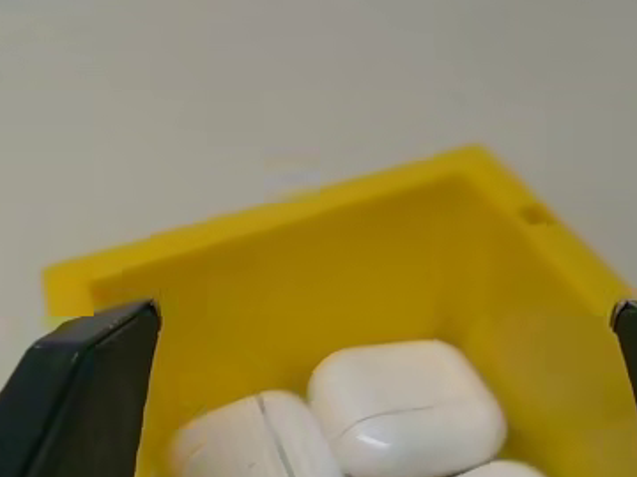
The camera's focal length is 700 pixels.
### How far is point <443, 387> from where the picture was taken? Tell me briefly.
Close to 7.4 inches.

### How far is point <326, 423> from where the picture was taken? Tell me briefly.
Close to 7.3 inches.

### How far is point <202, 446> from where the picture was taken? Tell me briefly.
Close to 7.1 inches.

